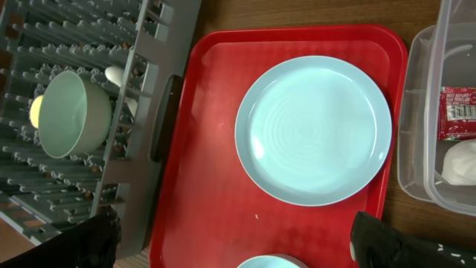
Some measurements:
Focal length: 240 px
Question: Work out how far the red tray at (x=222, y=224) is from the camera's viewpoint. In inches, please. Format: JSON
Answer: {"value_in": 13.6}

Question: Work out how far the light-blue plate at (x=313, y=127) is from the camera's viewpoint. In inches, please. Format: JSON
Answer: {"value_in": 12.1}

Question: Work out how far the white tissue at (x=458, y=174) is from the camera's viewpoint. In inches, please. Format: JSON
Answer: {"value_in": 8.6}

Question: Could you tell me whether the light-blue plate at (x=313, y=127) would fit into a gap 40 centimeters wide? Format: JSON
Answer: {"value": true}

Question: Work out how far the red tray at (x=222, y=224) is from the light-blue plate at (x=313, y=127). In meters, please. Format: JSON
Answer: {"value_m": 0.185}

